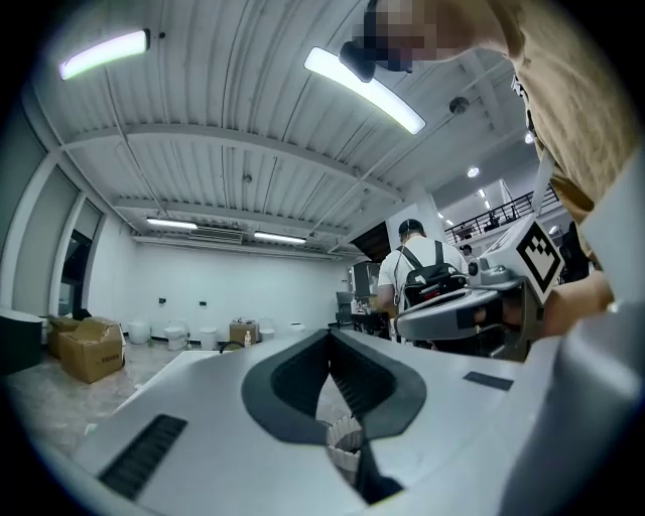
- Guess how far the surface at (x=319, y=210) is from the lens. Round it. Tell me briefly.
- 3.0 metres from the camera.
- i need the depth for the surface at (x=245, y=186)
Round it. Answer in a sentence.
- The depth is 2.2 metres.
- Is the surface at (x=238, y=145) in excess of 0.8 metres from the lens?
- Yes.
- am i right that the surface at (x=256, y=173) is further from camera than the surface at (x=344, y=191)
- No.
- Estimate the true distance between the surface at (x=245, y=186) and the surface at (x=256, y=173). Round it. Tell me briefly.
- Somewhere around 0.4 metres.
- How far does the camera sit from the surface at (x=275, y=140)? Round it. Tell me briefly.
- Roughly 1.5 metres.
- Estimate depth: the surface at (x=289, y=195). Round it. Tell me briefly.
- About 2.5 metres from the camera.
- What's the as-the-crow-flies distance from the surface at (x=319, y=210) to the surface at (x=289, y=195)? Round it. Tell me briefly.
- About 0.7 metres apart.
